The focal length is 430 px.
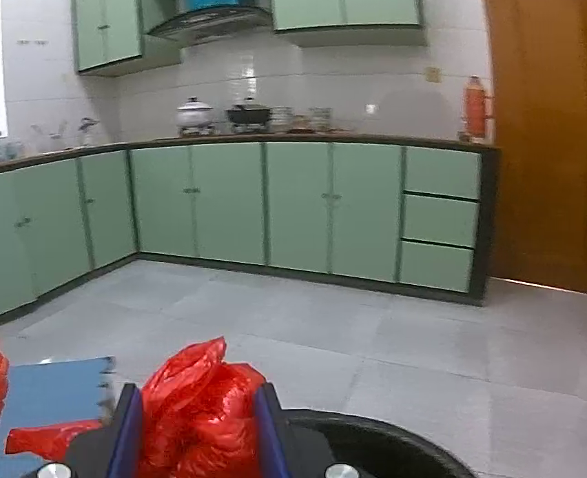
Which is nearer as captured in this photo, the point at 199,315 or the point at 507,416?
the point at 507,416

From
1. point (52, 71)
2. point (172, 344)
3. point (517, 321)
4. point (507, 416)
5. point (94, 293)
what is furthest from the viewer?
point (52, 71)

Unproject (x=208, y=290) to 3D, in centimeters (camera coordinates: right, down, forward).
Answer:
(-43.4, 26.0, 211.8)

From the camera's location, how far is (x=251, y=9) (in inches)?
80.23

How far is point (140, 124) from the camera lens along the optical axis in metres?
2.939

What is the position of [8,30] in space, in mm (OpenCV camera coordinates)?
(-1661, -1401, 1961)

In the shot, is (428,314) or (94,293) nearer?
(428,314)

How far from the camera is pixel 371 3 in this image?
1841 mm

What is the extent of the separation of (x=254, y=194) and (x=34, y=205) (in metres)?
1.147

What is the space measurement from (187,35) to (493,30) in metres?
1.861

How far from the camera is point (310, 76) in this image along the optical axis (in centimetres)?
244.7

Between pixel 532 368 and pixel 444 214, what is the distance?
802 mm

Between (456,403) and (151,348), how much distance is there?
113.7 centimetres

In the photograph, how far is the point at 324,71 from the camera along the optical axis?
2.412 m

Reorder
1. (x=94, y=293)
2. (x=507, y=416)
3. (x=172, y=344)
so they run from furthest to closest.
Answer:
(x=94, y=293), (x=172, y=344), (x=507, y=416)

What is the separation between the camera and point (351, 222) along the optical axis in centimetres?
207.4

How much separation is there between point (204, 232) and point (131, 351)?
1.029 m

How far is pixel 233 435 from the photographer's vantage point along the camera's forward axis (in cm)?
10.4

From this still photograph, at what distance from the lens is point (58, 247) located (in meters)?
1.977

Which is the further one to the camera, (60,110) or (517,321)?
(60,110)

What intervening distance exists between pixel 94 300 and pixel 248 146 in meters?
1.134

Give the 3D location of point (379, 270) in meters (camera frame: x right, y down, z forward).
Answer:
(0.432, 0.149, 2.081)

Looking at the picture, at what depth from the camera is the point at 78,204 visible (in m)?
2.093
